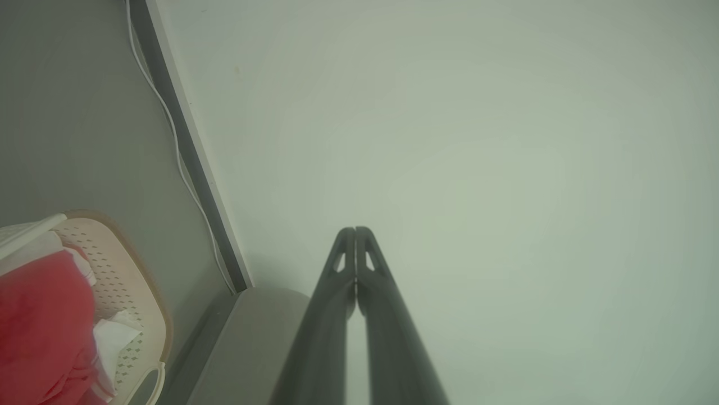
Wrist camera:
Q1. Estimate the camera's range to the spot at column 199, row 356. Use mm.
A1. 640 millimeters

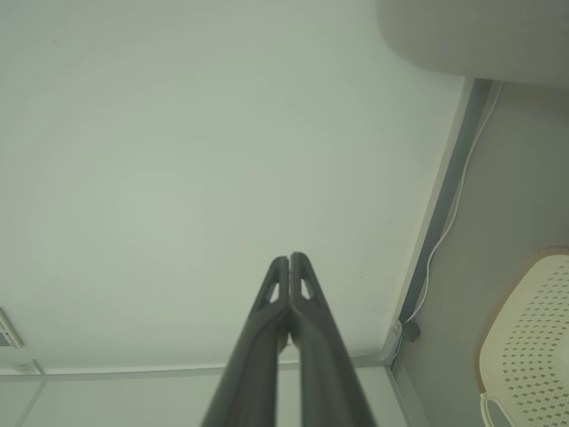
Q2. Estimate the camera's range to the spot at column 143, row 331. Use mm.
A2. 914 millimeters

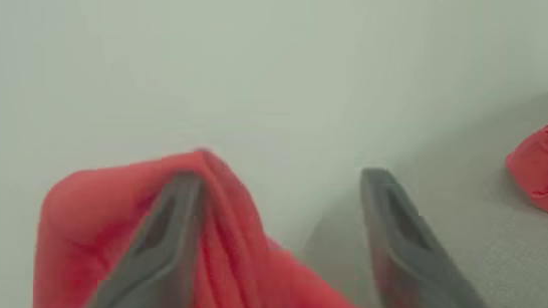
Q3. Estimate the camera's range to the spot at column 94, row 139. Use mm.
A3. 610 millimeters

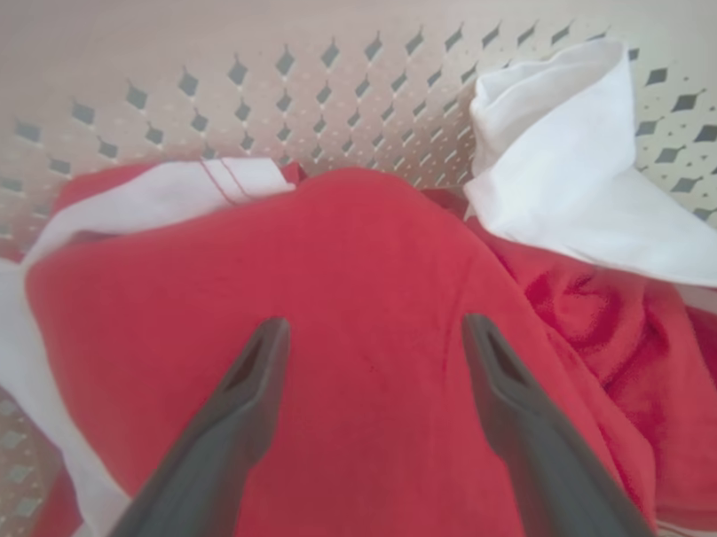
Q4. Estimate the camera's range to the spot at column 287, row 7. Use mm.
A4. 129 millimeters

